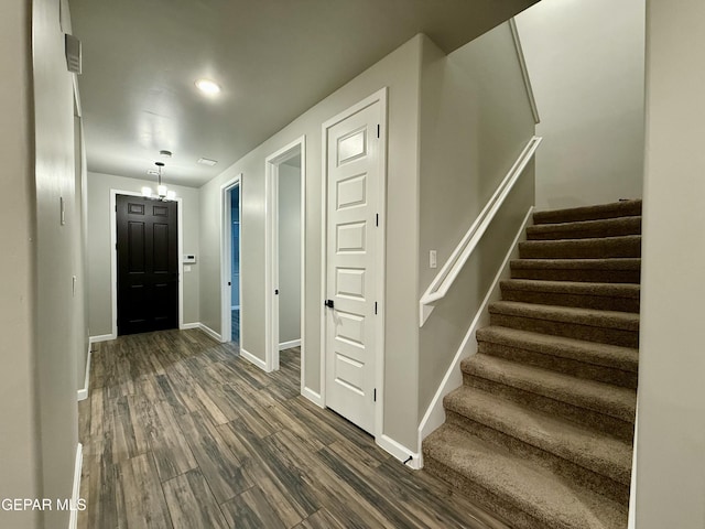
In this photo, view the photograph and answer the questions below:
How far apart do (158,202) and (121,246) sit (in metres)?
0.94

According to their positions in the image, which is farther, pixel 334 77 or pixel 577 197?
pixel 577 197

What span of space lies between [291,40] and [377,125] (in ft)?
2.41

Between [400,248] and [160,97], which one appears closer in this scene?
[400,248]

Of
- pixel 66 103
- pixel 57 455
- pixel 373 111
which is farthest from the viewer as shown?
pixel 373 111

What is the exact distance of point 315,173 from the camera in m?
2.56

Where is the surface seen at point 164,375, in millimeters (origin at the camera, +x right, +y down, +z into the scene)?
(-2112, 1245, 3162)

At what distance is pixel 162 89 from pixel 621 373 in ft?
12.4

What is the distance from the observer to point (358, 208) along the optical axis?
6.97 ft

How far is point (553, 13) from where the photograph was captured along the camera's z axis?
3.84 m

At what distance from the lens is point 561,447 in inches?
57.6

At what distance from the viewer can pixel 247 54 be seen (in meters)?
1.88

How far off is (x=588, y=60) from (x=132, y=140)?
18.5 ft

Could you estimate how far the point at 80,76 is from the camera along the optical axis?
6.88ft

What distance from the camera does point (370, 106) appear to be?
79.6 inches

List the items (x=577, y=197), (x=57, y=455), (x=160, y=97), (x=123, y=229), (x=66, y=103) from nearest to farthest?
(x=57, y=455)
(x=66, y=103)
(x=160, y=97)
(x=577, y=197)
(x=123, y=229)

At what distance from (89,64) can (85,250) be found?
7.50 ft

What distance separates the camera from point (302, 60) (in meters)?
1.94

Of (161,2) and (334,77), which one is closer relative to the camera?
(161,2)

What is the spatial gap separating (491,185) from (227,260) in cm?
388

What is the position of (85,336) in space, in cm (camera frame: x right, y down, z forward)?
(-291, 79, 306)

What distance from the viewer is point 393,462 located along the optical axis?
5.95 feet

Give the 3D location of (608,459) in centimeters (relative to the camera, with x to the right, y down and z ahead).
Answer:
(122, 93, 134)
